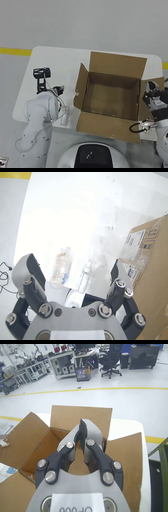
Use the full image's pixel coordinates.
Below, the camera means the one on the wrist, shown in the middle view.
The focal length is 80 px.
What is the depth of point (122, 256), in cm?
31.5
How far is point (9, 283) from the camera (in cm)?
108.4
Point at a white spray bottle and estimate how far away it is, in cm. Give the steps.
Location: (85, 278)
Opposite edges: (79, 293), (91, 259)
Size in the image = √((91 − 79)² + (293 − 259)²) = 36 px
True size ≈ 15.4 cm
Distance = focal length × true size / size in the image = 80 × 15.4 / 36 = 34.2 cm
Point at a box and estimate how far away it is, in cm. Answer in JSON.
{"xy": [156, 260], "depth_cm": 14.7}
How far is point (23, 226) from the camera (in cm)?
36.9
